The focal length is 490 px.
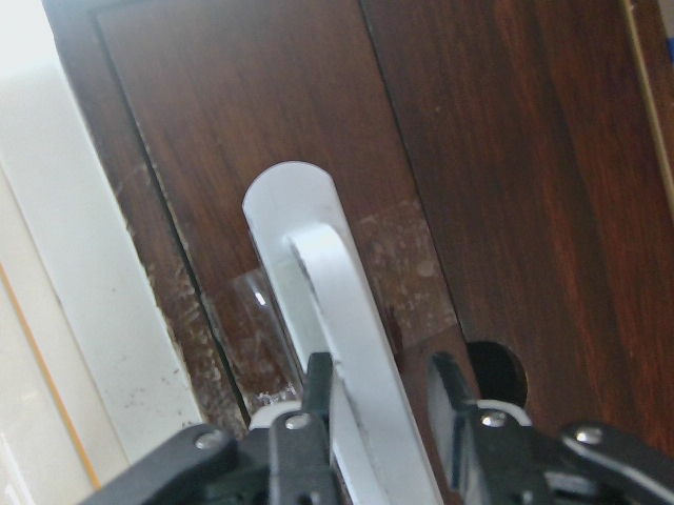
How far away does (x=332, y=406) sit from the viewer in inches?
4.97

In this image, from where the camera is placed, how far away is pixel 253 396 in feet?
0.53

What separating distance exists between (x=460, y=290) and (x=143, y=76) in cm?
12.5

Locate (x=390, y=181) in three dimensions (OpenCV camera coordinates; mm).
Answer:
(15, -23, 167)

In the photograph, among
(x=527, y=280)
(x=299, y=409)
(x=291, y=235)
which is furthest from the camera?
(x=527, y=280)

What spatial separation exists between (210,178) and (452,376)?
0.306 ft

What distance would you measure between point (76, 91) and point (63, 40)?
0.01 meters

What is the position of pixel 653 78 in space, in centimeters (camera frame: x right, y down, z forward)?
(11.6, -6.5, 18.5)

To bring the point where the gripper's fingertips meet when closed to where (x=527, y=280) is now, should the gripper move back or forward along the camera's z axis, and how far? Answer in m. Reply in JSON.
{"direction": "forward", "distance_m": 0.022}

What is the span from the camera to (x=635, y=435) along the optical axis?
19.5cm

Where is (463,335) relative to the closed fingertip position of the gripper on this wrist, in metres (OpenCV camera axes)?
(0.031, -0.008, 0.018)

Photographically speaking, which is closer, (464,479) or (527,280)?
(464,479)

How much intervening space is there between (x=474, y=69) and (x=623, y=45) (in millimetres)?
61

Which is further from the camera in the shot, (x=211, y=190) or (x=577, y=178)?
(x=577, y=178)

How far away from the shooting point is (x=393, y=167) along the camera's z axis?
0.547 feet

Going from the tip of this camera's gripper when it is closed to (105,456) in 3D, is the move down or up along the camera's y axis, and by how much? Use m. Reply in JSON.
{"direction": "down", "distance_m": 0.029}

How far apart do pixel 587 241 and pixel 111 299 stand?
16.9cm

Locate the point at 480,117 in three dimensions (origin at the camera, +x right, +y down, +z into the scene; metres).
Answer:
(0.047, -0.047, 0.173)

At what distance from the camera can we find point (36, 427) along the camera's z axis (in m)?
0.16

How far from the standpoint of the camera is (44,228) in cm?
15.2

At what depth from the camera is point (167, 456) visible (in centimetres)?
9.7

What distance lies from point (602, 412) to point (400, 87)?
0.479ft

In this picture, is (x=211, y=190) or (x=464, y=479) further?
(x=211, y=190)

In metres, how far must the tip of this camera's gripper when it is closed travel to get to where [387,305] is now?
0.02

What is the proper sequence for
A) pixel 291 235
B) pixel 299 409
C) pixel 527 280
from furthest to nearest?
1. pixel 527 280
2. pixel 291 235
3. pixel 299 409

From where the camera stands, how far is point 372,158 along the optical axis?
0.17 m

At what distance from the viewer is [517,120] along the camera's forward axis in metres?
0.17
